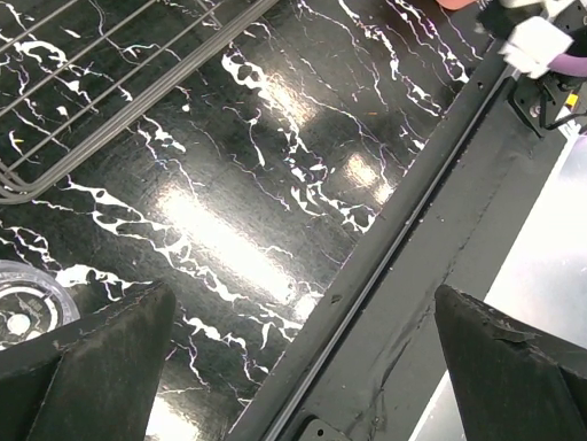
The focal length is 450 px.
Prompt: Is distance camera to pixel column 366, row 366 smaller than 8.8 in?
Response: No.

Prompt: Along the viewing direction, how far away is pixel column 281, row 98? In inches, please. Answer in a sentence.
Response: The camera is separated from pixel column 281, row 98 by 16.0 in.

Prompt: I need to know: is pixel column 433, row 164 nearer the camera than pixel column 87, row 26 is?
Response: No.

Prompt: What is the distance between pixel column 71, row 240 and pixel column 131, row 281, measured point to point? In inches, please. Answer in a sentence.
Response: The vector from pixel column 71, row 240 to pixel column 131, row 281 has a length of 2.0 in.

